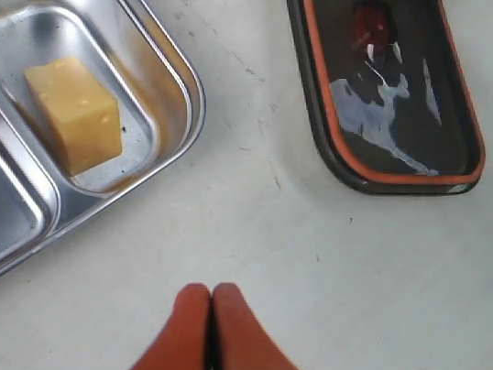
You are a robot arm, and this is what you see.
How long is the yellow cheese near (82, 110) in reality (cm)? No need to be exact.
7 cm
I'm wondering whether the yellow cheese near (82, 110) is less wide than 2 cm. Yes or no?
no
